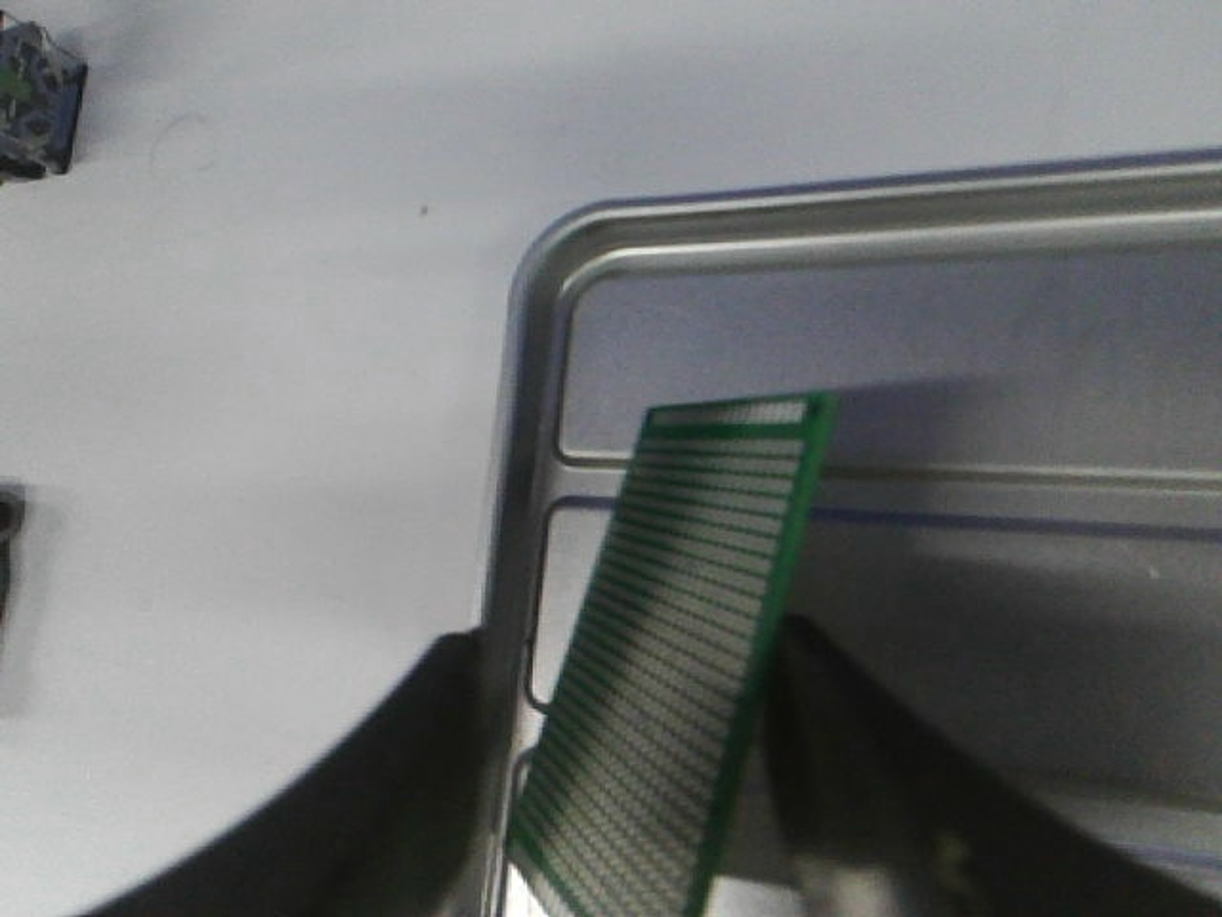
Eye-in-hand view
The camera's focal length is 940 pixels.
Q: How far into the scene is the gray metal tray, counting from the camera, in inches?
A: 5.8
